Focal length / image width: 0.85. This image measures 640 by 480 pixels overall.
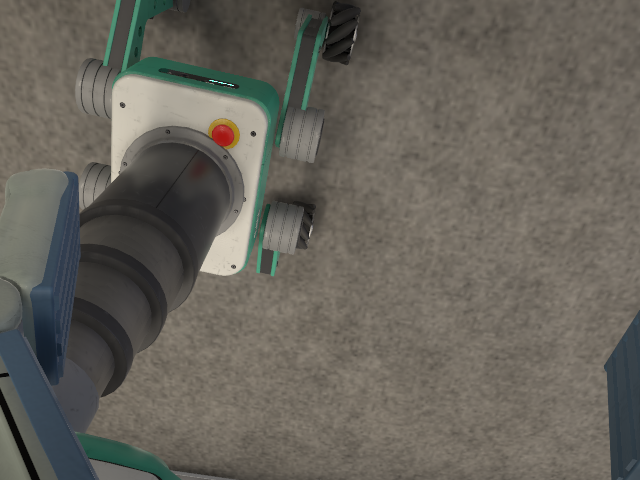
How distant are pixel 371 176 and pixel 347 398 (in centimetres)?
71.9

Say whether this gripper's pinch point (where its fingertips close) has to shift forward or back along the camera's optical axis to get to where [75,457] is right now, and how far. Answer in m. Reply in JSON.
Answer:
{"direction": "back", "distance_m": 0.064}

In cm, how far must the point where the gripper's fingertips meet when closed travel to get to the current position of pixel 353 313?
135.7

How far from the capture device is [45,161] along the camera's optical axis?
51.15 inches

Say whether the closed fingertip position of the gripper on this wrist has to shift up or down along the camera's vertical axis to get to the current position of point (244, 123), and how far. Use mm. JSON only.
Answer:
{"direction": "up", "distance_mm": 180}

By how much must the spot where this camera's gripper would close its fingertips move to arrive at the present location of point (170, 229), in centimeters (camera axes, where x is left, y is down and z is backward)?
(18.2, -2.0, -50.7)

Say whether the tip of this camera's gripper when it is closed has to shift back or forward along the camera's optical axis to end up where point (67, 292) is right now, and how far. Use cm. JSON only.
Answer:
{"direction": "back", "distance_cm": 2.3}

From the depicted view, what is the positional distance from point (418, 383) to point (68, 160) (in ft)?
3.628

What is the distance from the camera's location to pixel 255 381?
5.306 feet

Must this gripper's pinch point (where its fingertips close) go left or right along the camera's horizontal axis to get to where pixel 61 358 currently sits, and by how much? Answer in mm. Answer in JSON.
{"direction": "left", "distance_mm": 54}

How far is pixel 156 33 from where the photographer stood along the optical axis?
44.68 inches

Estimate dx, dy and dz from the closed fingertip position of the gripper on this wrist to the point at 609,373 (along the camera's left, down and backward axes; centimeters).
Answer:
(-5.9, 2.3, -0.1)

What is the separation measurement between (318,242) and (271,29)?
511 mm

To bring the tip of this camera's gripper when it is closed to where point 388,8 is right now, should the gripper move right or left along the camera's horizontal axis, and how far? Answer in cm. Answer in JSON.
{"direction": "right", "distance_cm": 12.7}

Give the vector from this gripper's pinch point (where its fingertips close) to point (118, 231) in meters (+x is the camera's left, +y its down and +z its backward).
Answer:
(0.230, -0.017, -0.472)

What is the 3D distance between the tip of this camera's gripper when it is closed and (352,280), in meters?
1.293

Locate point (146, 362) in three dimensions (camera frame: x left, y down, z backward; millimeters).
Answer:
(511, 361, -1607)

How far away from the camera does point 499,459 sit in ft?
5.640

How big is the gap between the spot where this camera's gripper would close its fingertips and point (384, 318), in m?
1.368

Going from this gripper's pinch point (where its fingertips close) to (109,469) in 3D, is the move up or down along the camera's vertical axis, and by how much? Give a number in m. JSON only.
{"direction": "down", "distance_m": 0.130}
